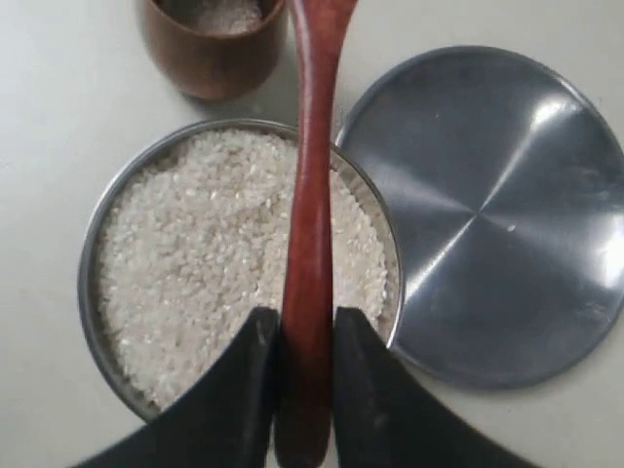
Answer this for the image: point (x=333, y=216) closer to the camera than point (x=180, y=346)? no
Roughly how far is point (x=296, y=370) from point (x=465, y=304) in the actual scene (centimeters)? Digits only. 20.9
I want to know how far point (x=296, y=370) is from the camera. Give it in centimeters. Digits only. 10.3
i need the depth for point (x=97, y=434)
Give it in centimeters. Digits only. 24.2
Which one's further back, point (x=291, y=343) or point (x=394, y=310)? point (x=394, y=310)
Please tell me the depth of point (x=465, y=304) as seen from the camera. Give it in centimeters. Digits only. 28.8
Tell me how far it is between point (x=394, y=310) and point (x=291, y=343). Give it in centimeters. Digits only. 12.1
